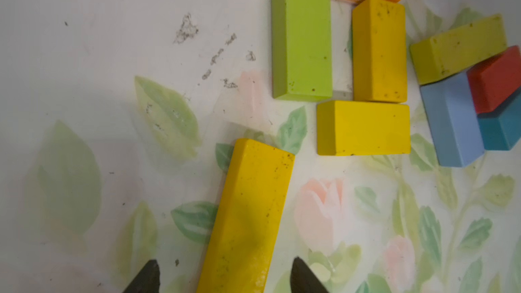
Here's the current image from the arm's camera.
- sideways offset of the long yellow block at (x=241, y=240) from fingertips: 0.007 metres right
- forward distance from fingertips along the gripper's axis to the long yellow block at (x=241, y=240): 0.017 metres
